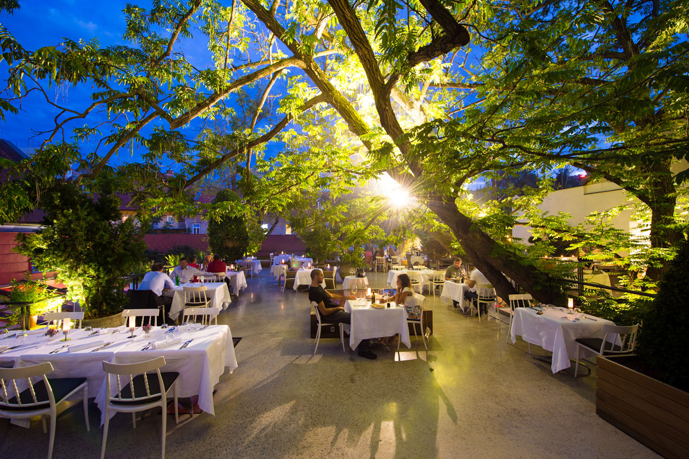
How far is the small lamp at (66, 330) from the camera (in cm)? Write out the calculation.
Edge pixels: (66, 317), (66, 340)
Physical size: about 27.5 cm
Size in the image = 340 - 317 = 23 px
Focal length: about 290 px
Depth = focal length * physical size / size in the image = 290 * 27.5 / 23 = 346.7 cm
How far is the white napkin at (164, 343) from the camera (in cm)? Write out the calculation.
Edge pixels: (151, 346), (181, 339)
Physical size: about 32.5 cm
Size in the image = sqrt((181 - 151)^2 + (346 - 339)^2) = 31 px
Depth = focal length * physical size / size in the image = 290 * 32.5 / 31 = 304.0 cm
